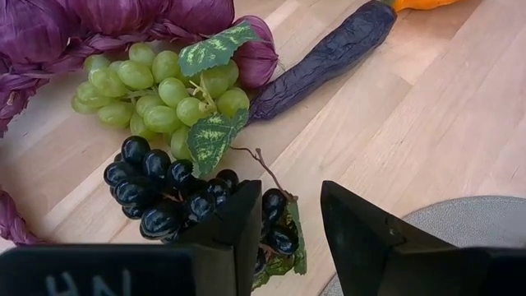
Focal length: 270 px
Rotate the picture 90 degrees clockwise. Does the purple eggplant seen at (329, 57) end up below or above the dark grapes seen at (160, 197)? Below.
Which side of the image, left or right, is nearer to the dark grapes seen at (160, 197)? Left.
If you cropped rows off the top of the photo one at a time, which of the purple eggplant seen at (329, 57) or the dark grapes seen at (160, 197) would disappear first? The purple eggplant.
